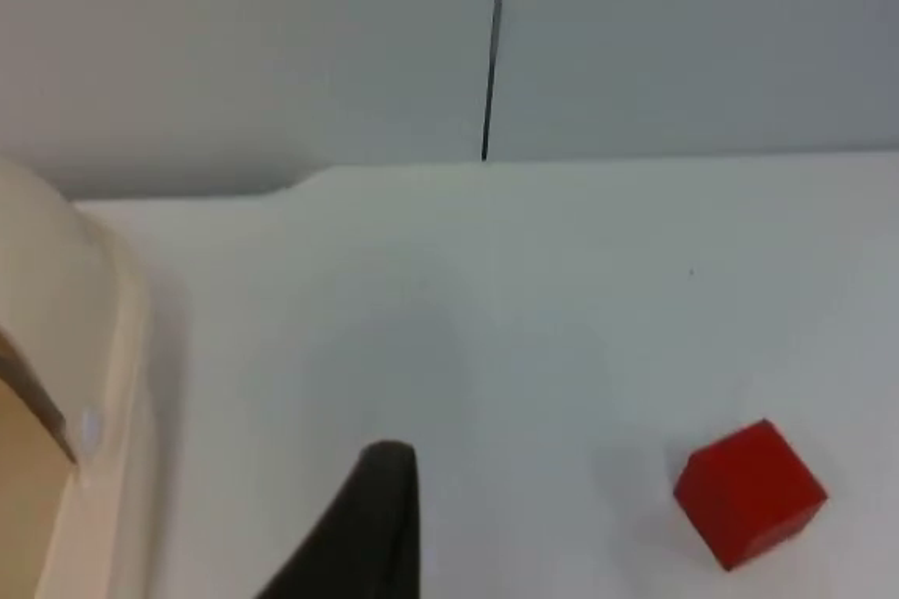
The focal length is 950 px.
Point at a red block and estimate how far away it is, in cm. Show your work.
Location: (747, 493)
Edges: (693, 528), (798, 455)
Size in the image = sqrt((798 - 693)^2 + (528 - 455)^2) = 128 px
True size: about 6.7 cm
Depth = focal length * true size / size in the image = 950 * 6.7 / 128 = 49.7 cm
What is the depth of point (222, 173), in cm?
68.0
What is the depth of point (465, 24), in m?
0.588
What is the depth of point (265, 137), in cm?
65.5
